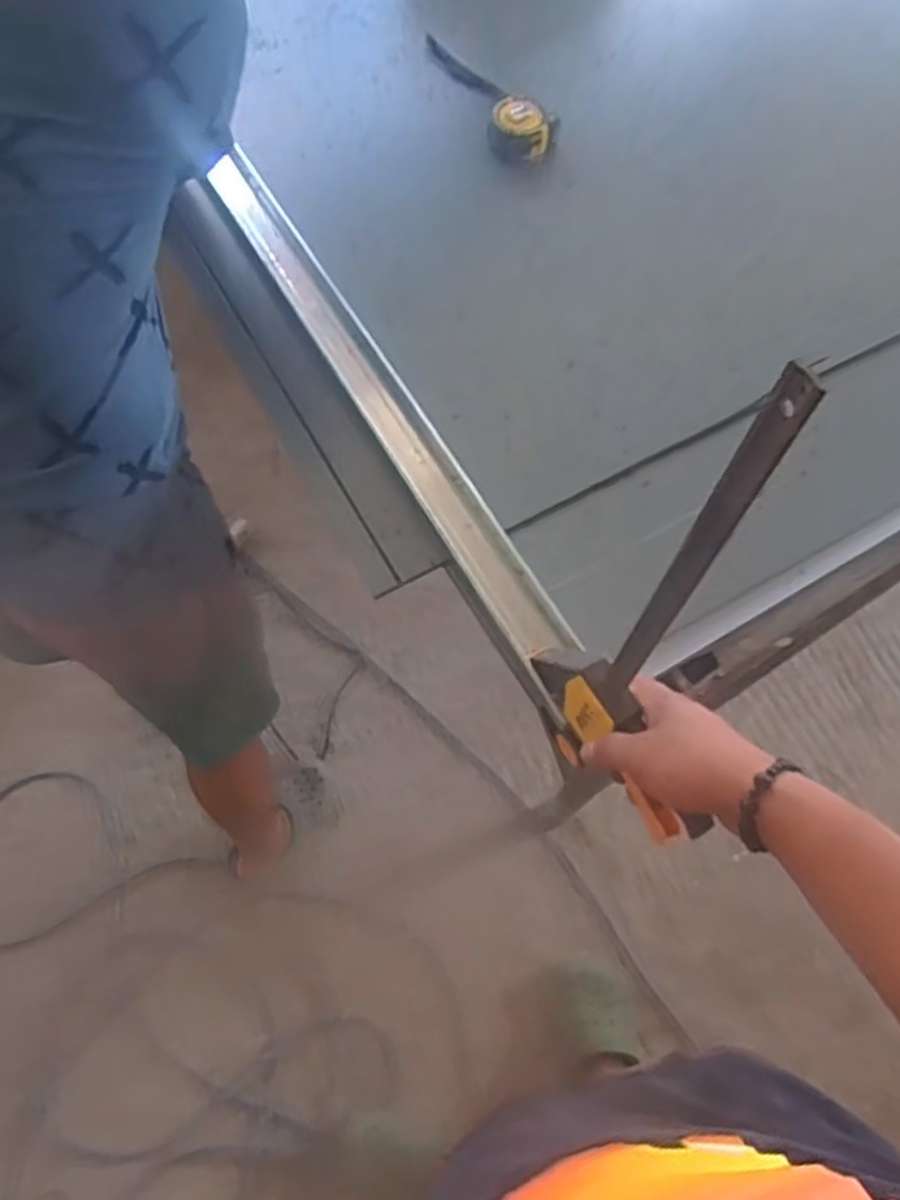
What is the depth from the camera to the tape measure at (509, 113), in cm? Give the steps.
Opposite edges: (426, 43), (557, 128)
True span across the view ≈ 18.0 cm
Span in pixels = sqrt((557 - 426)^2 + (128 - 43)^2) = 156 px
Focal length ≈ 820 px
Depth = focal length * true span / span in pixels = 820 * 18.0 / 156 = 94.6 cm
